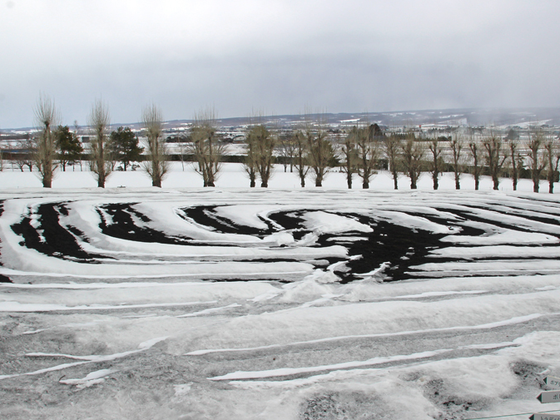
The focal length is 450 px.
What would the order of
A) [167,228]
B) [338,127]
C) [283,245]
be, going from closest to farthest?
[283,245] < [167,228] < [338,127]

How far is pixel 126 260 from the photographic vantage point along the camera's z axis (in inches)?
462

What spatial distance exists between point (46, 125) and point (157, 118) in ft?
26.8

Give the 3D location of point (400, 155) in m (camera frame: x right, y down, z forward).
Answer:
(11.97, -5.44, 44.43)

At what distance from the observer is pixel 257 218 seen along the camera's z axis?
60.5 ft

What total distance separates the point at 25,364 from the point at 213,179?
34584mm

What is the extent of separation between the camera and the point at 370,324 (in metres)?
7.18

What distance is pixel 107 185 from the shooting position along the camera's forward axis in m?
45.0

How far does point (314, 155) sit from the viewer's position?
40.7m

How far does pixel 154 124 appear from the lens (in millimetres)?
37635

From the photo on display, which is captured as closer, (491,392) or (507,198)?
(491,392)

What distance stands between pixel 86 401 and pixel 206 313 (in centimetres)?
307

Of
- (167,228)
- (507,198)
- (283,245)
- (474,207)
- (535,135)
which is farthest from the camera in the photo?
(535,135)

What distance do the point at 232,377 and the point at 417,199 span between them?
2246cm

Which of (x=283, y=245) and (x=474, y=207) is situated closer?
(x=283, y=245)

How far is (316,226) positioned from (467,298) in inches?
334

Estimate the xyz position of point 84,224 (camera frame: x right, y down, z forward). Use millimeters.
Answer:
(-7129, 517, 16756)

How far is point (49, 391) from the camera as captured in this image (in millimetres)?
5118

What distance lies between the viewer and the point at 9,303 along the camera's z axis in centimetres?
834

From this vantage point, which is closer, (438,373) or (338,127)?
(438,373)

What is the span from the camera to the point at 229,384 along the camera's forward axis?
17.3ft

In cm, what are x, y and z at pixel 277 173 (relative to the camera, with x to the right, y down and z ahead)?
(-32, -518, 6397)

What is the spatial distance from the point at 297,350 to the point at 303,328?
730 mm
